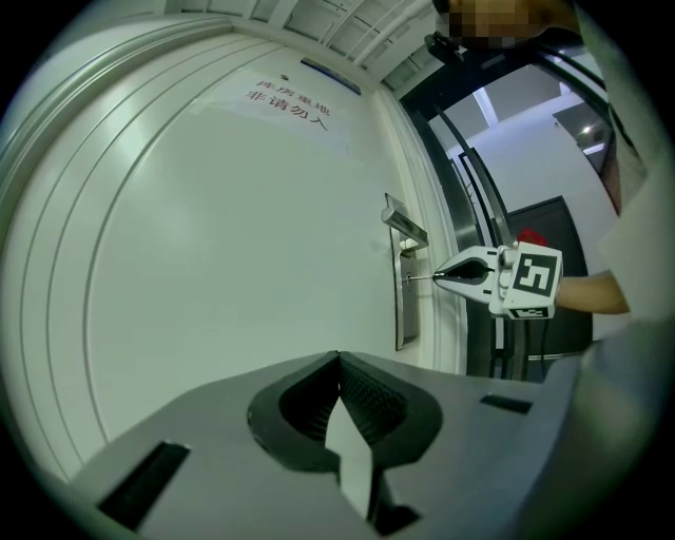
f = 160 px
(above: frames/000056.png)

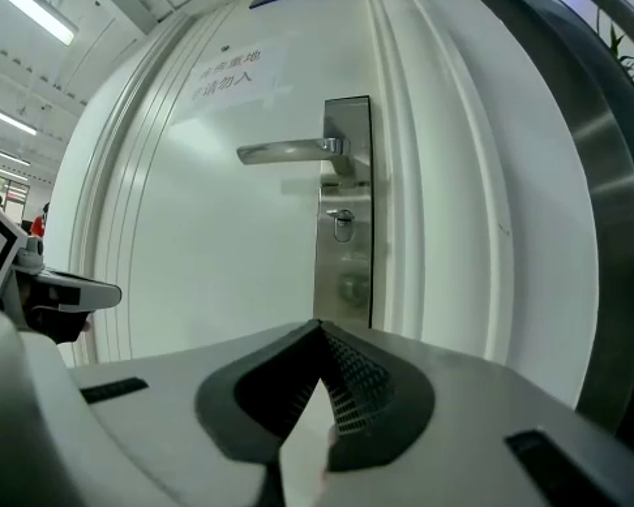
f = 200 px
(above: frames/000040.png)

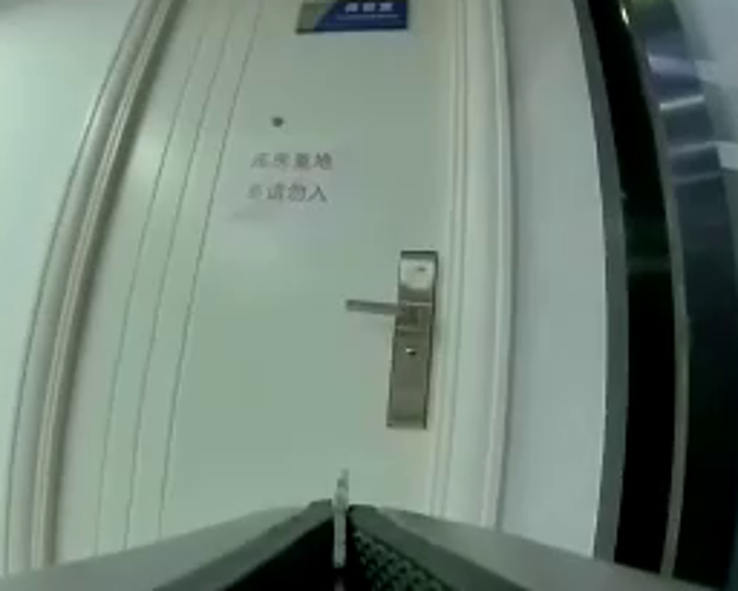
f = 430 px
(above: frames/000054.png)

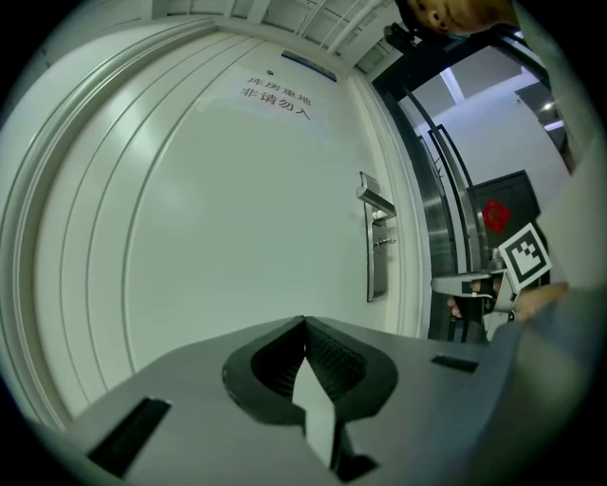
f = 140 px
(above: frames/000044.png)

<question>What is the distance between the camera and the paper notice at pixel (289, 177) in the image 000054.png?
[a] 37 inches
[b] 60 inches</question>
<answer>[a] 37 inches</answer>
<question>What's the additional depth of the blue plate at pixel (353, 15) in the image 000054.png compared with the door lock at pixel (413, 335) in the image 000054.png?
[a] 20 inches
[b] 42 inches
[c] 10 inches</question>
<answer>[c] 10 inches</answer>
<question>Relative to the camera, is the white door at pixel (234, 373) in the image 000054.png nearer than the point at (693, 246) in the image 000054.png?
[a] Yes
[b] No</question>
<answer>[b] No</answer>
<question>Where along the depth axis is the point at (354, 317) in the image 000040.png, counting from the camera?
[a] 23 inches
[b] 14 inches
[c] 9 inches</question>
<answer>[c] 9 inches</answer>
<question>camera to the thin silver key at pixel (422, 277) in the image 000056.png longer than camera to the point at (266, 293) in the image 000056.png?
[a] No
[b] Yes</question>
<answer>[b] Yes</answer>
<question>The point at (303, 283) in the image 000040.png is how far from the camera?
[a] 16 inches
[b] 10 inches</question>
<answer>[b] 10 inches</answer>
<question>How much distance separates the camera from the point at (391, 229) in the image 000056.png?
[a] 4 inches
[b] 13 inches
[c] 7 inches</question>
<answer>[b] 13 inches</answer>
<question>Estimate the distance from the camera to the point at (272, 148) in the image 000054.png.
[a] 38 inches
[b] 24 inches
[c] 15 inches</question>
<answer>[a] 38 inches</answer>
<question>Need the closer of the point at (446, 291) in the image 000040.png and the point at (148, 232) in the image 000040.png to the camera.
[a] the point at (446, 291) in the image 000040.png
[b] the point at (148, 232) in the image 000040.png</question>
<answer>[a] the point at (446, 291) in the image 000040.png</answer>
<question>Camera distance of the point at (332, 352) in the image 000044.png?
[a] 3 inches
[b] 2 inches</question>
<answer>[a] 3 inches</answer>
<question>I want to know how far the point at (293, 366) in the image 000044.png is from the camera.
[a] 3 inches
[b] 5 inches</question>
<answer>[a] 3 inches</answer>
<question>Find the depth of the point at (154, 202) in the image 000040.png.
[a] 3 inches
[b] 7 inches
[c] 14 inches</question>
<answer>[c] 14 inches</answer>
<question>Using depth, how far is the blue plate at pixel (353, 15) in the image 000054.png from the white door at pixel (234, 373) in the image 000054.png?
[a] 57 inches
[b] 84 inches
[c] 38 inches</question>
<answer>[c] 38 inches</answer>
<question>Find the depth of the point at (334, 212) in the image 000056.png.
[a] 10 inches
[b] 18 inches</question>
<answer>[a] 10 inches</answer>
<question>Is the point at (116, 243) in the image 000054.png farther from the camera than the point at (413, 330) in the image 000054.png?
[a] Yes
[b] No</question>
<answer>[a] Yes</answer>
